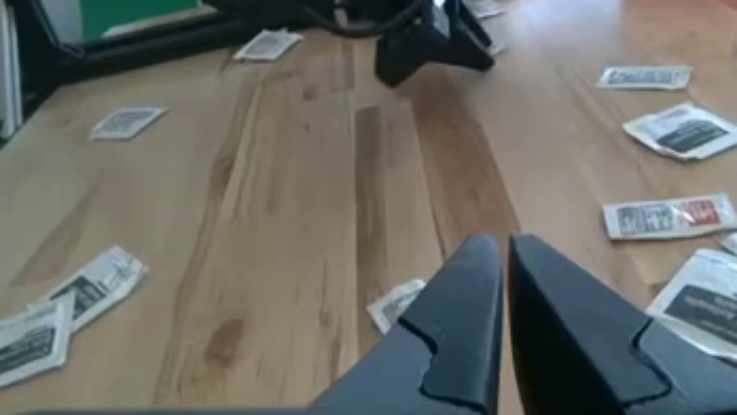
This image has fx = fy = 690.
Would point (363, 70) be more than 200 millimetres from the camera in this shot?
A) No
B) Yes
B) Yes

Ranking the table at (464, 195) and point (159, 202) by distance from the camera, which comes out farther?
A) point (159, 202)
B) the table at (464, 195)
A) point (159, 202)

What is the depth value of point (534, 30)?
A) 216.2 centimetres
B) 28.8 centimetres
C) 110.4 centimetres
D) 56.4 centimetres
D) 56.4 centimetres

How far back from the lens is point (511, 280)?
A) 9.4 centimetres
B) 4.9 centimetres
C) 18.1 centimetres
A) 9.4 centimetres

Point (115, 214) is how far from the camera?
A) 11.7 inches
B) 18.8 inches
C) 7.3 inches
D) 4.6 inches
B) 18.8 inches

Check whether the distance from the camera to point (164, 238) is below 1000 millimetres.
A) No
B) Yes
B) Yes

